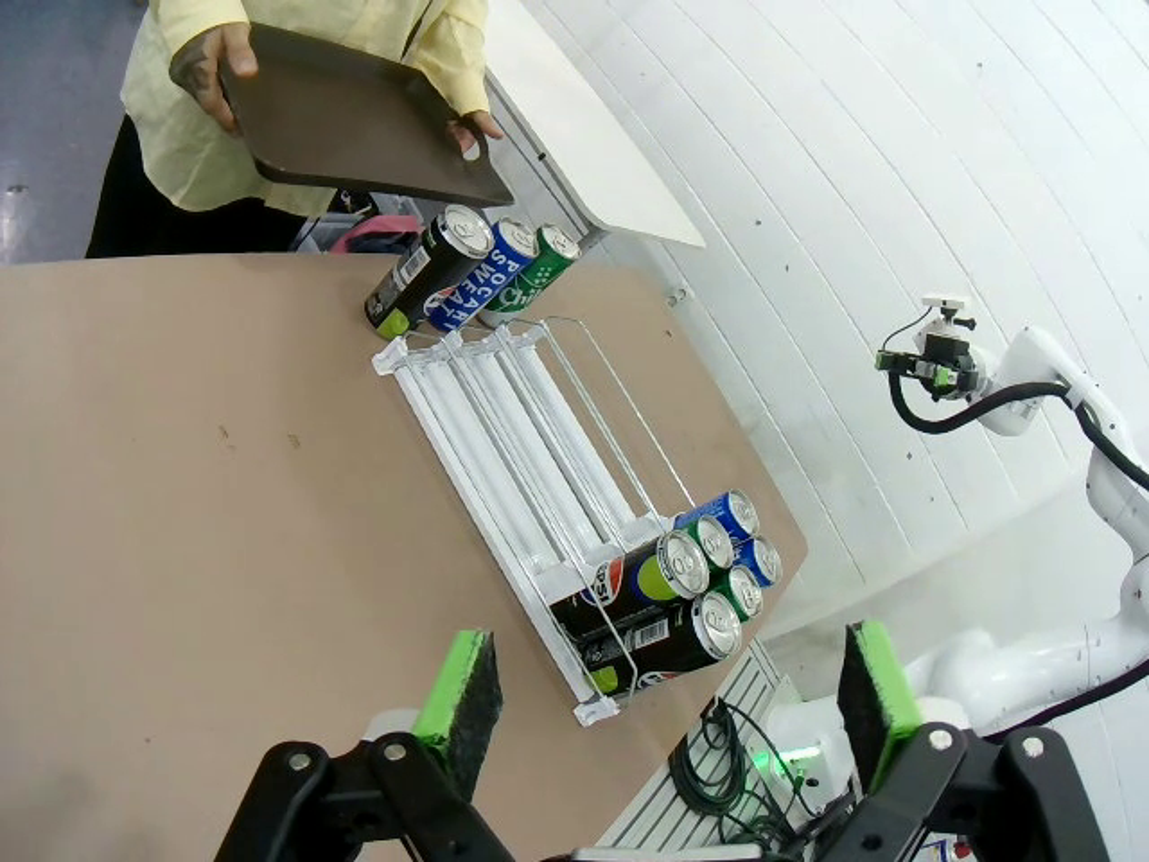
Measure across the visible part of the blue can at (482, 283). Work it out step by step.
True size: about 12.9 cm
Opposite edges: (447, 331), (525, 226)
Apparent size = sqrt((525 - 447)^2 + (331 - 226)^2) = 131 px
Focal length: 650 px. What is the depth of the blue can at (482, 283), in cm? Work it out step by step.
Depth = focal length * true size / apparent size = 650 * 12.9 / 131 = 64.0 cm
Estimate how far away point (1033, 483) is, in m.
1.56
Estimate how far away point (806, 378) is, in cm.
192.4
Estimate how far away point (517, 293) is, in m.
0.69
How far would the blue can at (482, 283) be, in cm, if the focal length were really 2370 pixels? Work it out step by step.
Depth = focal length * true size / apparent size = 2370 * 12.9 / 131 = 233.4 cm
